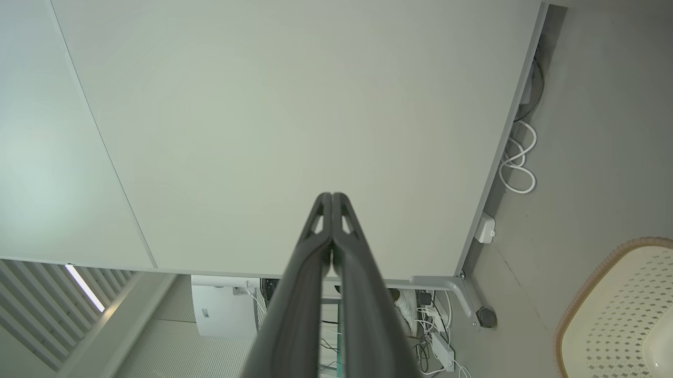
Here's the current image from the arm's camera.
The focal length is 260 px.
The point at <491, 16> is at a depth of 22.1 inches.
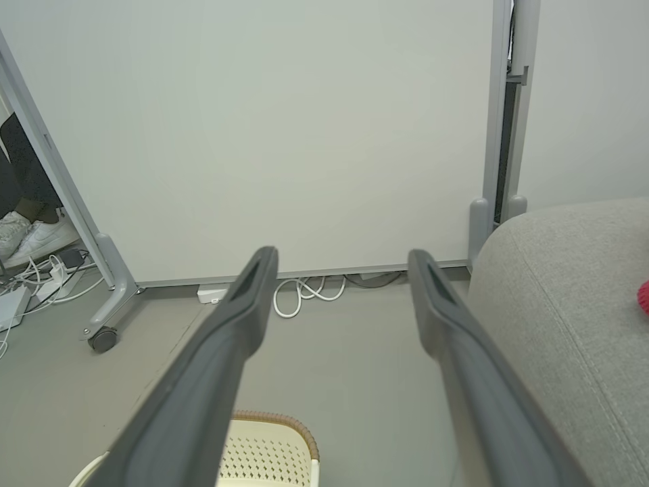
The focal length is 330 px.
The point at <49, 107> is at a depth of 29.1 inches.
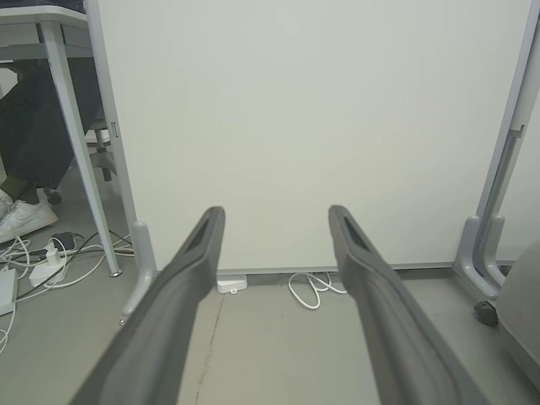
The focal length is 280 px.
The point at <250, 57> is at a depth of 23.9 inches.
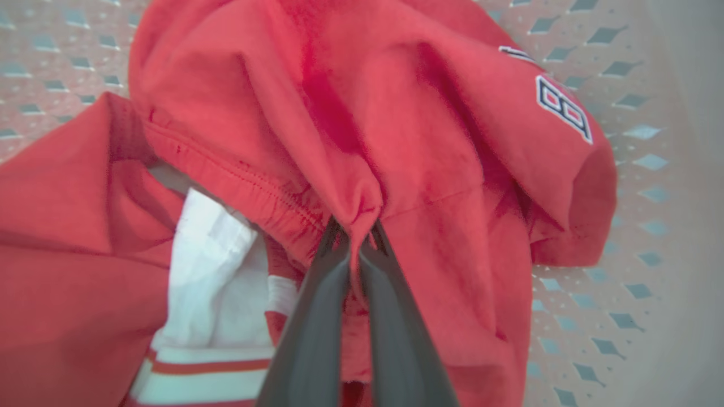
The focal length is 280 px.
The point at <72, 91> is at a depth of 4.3 inches.
